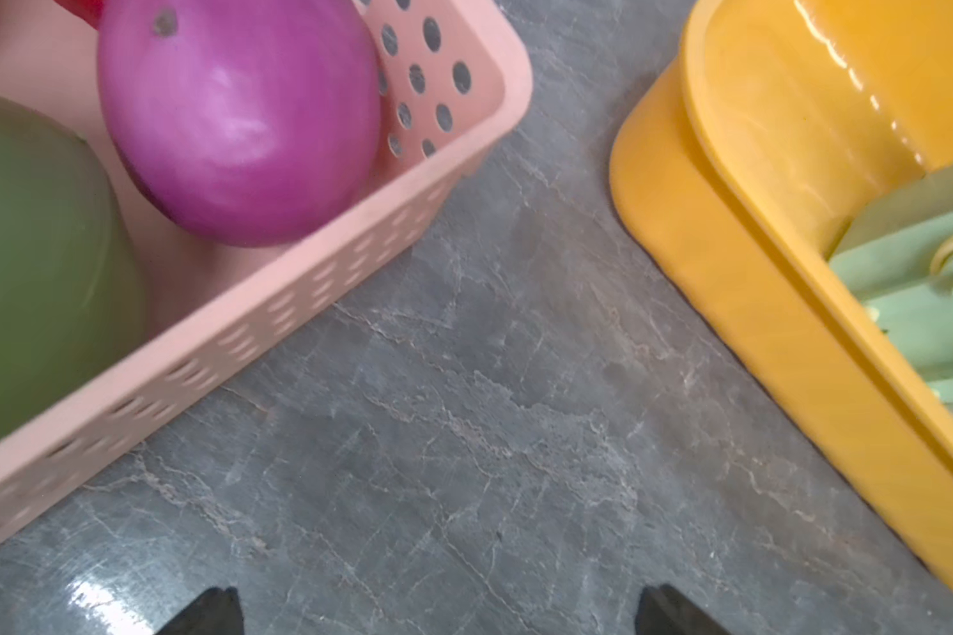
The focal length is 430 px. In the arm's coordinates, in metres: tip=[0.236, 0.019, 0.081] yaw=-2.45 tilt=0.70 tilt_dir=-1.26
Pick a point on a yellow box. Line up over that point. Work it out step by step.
Yellow box: at (756, 308)
Going straight down, the gripper lands at: (378, 532)
Gap right in the picture ≈ 0.157 m
Gap up in the picture ≈ 0.086 m
Picture right, in the arm's axes = (cos(yaw), sin(yaw)) = (cos(-2.45), sin(-2.45)) = (-0.770, -0.638)
Picture up, in the arm's axes = (-sin(yaw), cos(yaw)) = (0.638, -0.770)
Move = gap right × picture right + gap up × picture up = 0.157 × (-0.770, -0.638) + 0.086 × (0.638, -0.770) = (-0.066, -0.166) m
New position = tip + move = (0.236, 0.019) + (-0.066, -0.166) = (0.170, -0.147) m
Distance to move = √((-0.066)² + (-0.166)²) = 0.179 m
Lined up before the move (within 0.02 m)? 0.179 ≥ 0.02, so no
